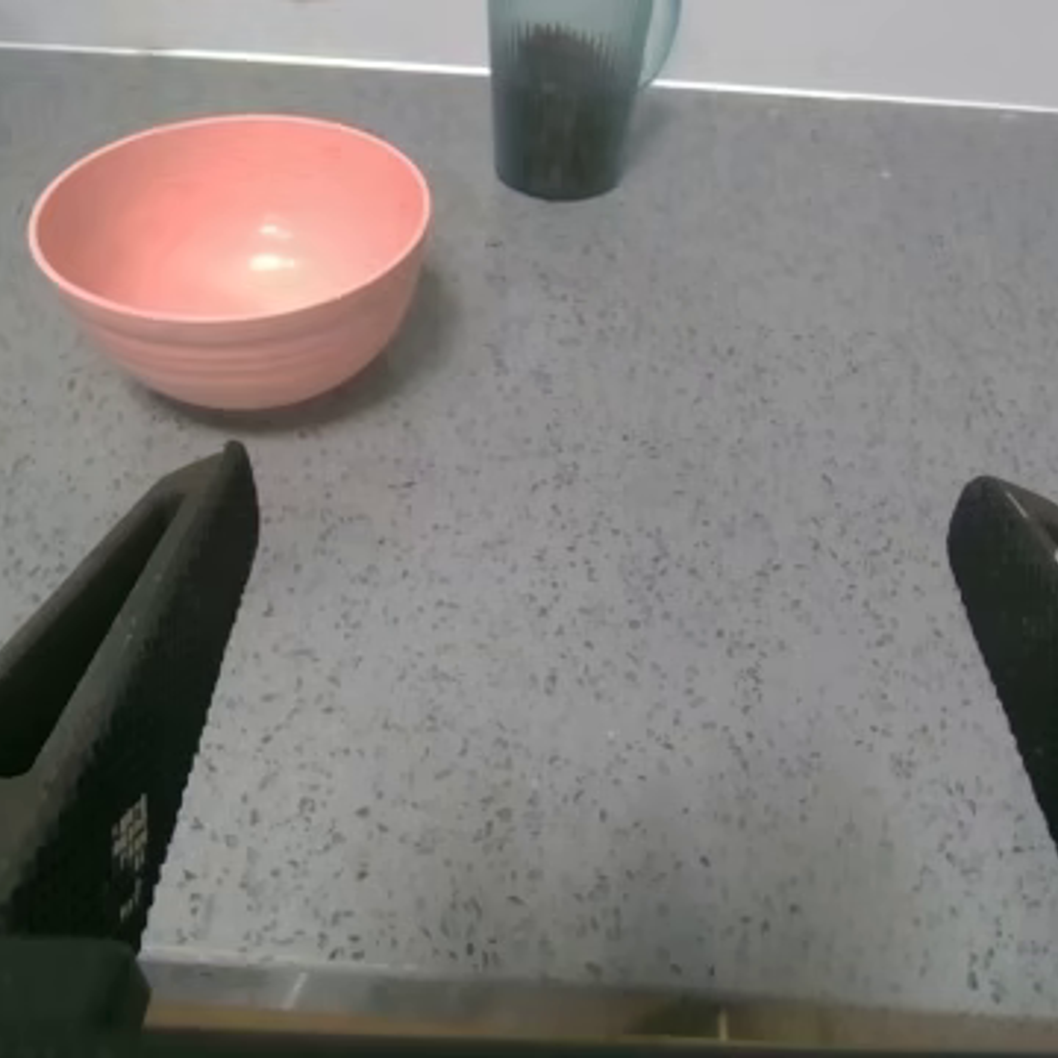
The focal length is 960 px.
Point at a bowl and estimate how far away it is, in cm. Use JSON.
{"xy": [224, 236], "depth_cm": 42.4}
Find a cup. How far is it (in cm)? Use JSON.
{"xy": [577, 48], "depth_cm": 45.3}
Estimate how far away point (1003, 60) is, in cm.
59.9
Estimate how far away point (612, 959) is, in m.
0.248
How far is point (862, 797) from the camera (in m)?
0.283
